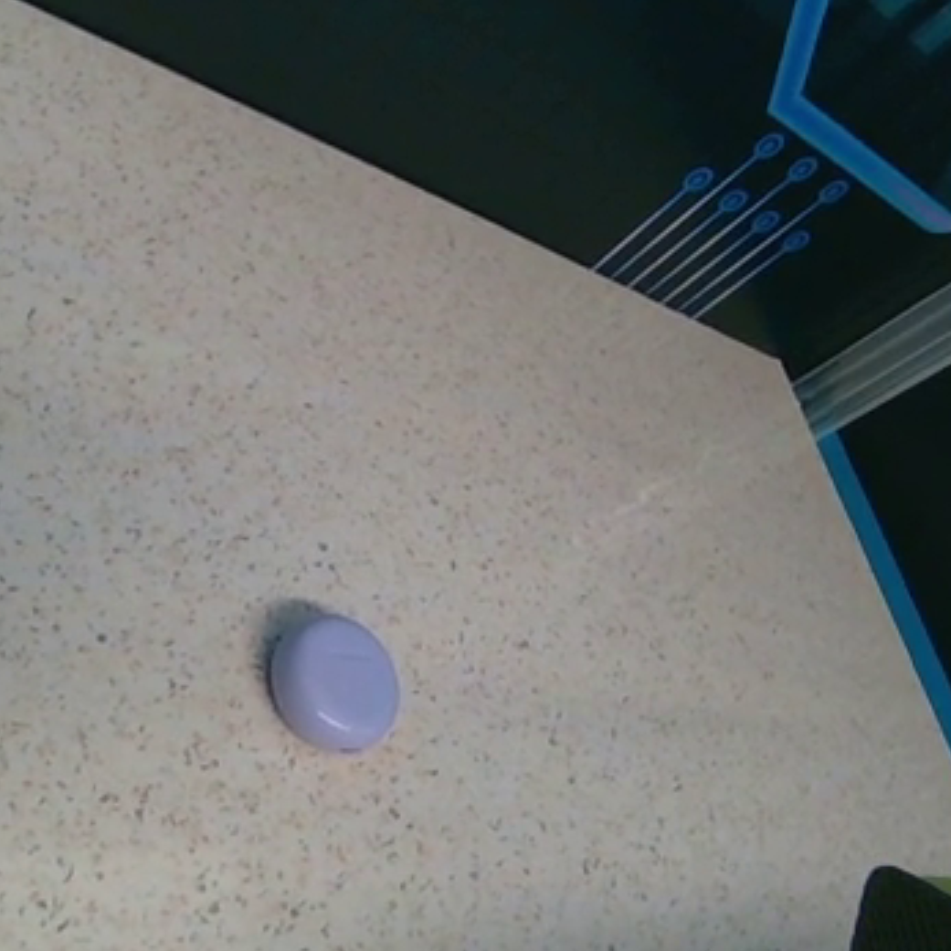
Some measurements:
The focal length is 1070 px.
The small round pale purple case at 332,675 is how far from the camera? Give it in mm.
364
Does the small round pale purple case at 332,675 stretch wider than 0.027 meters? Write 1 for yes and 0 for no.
1
